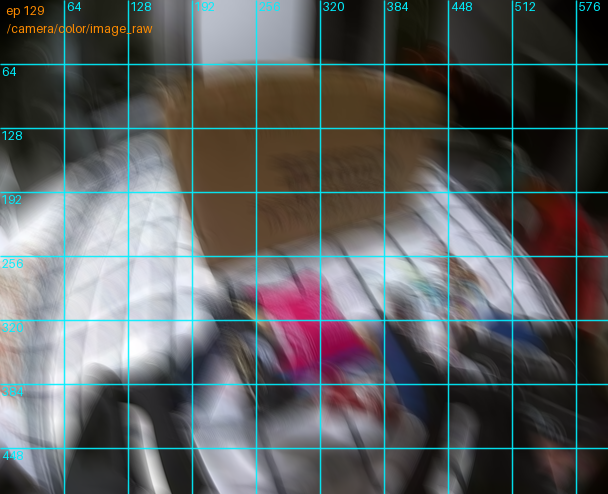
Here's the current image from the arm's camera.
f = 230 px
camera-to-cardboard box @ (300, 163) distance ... 14.8 centimetres
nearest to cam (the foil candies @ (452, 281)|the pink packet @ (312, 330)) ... the pink packet
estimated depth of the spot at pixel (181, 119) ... 9.4 centimetres
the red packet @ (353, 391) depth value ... 12.4 centimetres
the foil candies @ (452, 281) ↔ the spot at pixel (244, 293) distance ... 18.4 centimetres
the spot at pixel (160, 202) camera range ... 27.4 centimetres
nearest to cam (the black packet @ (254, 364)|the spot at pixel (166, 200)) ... the black packet @ (254, 364)
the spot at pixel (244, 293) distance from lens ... 17.5 centimetres
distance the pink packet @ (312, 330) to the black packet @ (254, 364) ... 4.5 centimetres
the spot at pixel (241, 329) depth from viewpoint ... 15.8 centimetres
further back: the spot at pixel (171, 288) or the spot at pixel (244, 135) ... the spot at pixel (171, 288)
